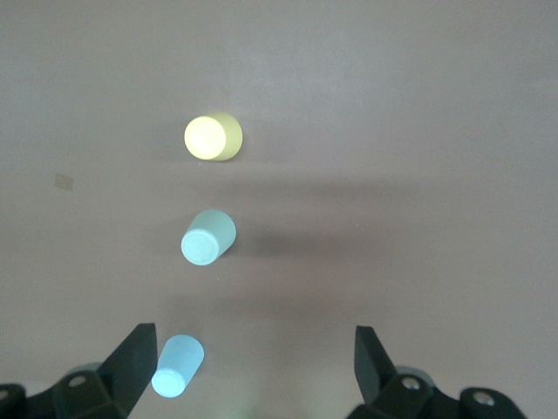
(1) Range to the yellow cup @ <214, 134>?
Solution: That's 45.0 cm.
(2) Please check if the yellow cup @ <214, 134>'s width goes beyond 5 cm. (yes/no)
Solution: yes
